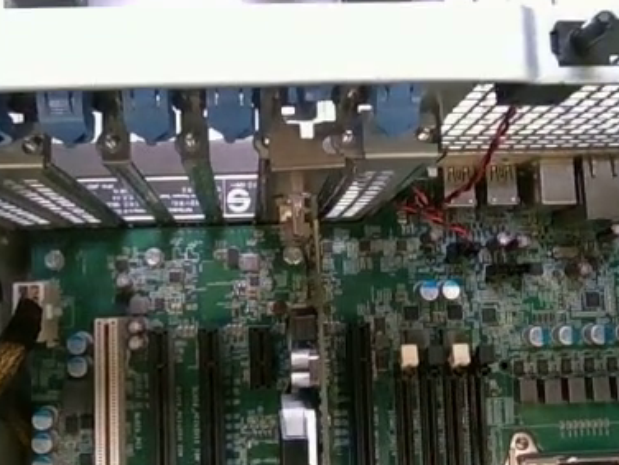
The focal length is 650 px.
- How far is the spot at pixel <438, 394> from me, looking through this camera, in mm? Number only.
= 273
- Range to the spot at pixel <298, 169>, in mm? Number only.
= 173
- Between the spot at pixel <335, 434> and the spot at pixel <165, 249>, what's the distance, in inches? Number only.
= 4.1
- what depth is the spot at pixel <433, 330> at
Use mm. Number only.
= 277
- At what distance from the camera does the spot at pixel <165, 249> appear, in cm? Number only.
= 27.3
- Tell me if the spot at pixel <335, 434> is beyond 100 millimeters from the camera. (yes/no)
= yes
